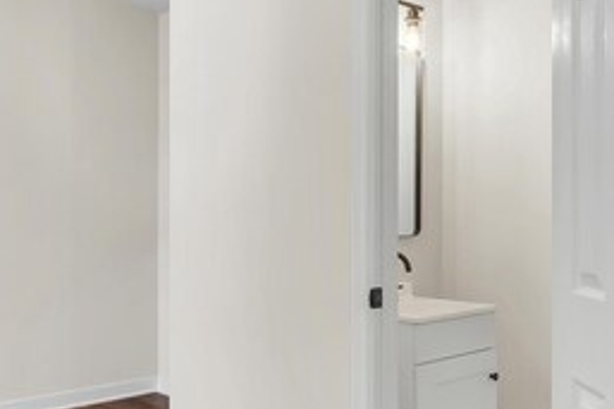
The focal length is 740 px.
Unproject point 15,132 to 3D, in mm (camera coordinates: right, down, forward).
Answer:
(-1675, -411, 4194)

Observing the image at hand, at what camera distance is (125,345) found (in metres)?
4.70

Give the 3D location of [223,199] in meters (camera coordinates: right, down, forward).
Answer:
(-0.31, -0.02, 2.70)

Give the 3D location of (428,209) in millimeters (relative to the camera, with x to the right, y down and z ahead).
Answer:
(542, 21, 3353)

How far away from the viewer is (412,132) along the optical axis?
329cm

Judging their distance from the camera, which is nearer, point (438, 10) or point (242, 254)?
point (242, 254)

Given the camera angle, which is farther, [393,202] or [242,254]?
[242,254]

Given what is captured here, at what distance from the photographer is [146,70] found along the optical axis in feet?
15.7

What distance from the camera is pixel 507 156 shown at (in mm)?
3181

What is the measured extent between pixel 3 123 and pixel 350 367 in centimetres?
284

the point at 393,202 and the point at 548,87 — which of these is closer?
the point at 393,202

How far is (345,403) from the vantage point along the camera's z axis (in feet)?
7.30

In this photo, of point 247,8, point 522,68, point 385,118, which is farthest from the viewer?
point 522,68

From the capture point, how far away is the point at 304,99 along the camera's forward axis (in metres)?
2.37

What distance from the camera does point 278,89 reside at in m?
2.47

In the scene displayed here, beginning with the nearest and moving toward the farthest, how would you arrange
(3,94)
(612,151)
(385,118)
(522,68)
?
1. (612,151)
2. (385,118)
3. (522,68)
4. (3,94)

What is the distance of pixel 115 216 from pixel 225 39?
7.45 feet

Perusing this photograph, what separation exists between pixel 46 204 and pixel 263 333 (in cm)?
232

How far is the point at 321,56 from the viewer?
91.2 inches

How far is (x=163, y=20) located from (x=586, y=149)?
4.03 meters

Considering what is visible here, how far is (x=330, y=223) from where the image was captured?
7.50ft

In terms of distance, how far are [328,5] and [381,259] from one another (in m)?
0.79

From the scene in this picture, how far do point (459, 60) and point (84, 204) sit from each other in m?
2.43
